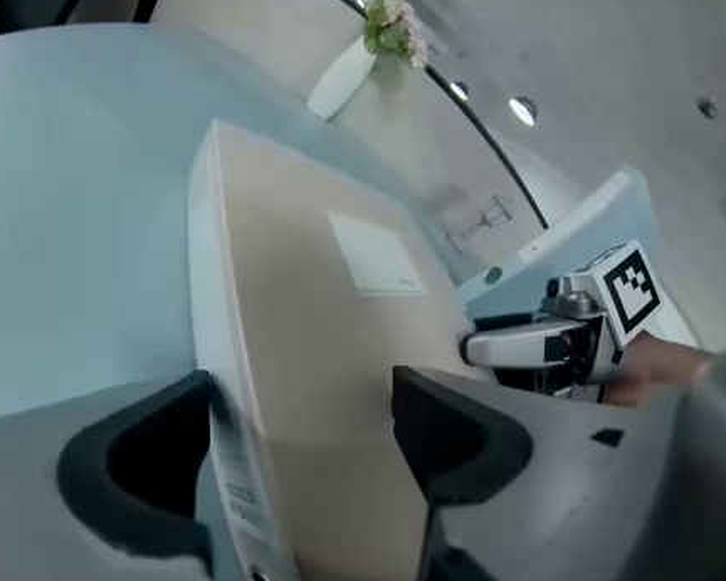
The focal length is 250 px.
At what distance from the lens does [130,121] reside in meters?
0.123

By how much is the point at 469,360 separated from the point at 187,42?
0.654 meters

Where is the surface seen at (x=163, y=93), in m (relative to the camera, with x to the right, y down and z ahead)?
(-0.209, -0.214, 0.166)

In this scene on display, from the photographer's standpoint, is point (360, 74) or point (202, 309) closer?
point (202, 309)

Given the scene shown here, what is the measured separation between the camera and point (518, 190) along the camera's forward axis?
2.276 feet

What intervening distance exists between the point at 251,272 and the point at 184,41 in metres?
0.563

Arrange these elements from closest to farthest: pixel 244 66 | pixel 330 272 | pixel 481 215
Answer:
pixel 330 272 < pixel 244 66 < pixel 481 215

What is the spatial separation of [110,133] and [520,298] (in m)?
0.500

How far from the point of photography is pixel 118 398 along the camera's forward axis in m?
0.048

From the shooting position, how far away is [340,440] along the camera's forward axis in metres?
0.085

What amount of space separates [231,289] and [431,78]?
652 millimetres

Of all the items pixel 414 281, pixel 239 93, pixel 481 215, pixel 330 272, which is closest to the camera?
pixel 330 272

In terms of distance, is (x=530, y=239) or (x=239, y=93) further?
(x=530, y=239)

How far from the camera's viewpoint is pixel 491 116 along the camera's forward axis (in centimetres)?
527.6

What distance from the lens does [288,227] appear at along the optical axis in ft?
0.340

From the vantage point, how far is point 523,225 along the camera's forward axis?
78.8 cm

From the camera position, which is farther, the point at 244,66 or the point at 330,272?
the point at 244,66

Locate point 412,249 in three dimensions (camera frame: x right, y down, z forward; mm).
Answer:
(34, -28, 175)

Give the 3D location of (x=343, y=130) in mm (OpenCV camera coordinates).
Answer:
(-33, -392, 545)

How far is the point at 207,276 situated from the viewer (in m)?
0.087

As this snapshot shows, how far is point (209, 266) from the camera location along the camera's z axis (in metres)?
0.087

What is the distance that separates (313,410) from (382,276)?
0.253 feet
